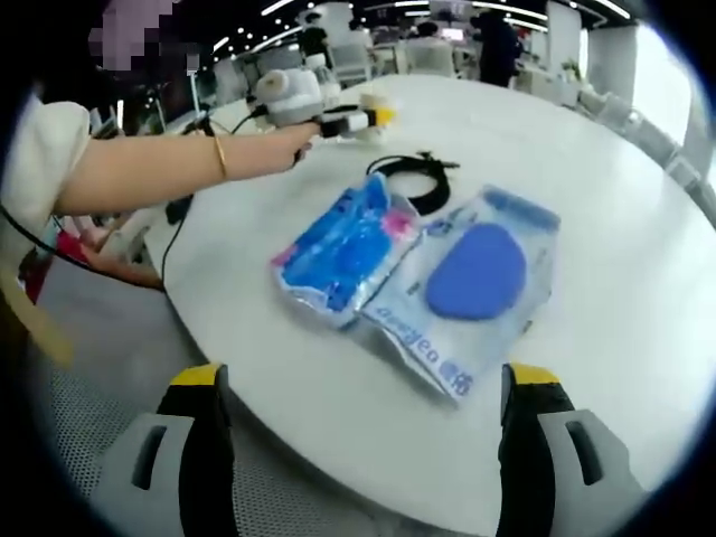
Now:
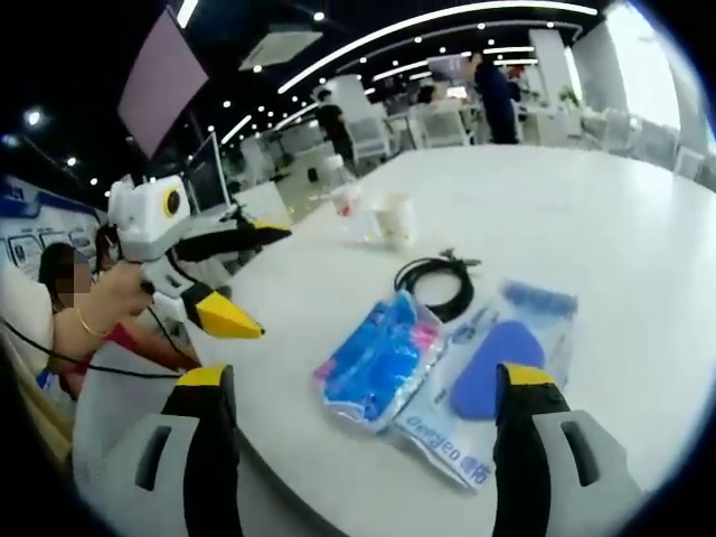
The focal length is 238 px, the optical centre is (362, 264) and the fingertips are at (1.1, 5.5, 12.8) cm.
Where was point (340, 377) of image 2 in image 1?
[302, 259]
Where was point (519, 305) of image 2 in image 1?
[501, 210]
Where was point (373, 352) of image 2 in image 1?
[339, 235]
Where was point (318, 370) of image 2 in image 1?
[278, 257]
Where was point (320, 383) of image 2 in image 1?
[279, 268]
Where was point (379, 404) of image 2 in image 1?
[345, 294]
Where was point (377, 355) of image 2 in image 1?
[344, 241]
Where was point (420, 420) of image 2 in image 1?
[391, 311]
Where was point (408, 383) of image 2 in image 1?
[378, 270]
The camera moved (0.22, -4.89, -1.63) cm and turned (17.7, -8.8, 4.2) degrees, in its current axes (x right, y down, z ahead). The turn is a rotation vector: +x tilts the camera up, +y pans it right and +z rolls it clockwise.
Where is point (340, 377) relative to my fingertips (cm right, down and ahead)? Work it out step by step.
Same point in image 1: (302, 259)
Lens distortion: too large to triangulate
Depth ≈ 20.1 cm
Right of the camera ≈ -2.0 cm
Down from the camera ≈ 10.5 cm
Offset = (right, down, depth) − fingertips = (-2.0, 10.5, 20.1) − (1.1, 5.5, 12.8) = (-3.1, 5.0, 7.3) cm
Would the fingertips close on that exact spot? no
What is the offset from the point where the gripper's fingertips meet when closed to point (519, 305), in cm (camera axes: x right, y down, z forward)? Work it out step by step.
Same point in image 1: (501, 210)
Lens distortion: too large to triangulate
Depth ≈ 21.9 cm
Right of the camera ≈ 17.3 cm
Down from the camera ≈ 4.6 cm
Offset = (right, down, depth) − fingertips = (17.3, 4.6, 21.9) − (1.1, 5.5, 12.8) = (16.2, -0.9, 9.1) cm
Would the fingertips close on that exact spot? no
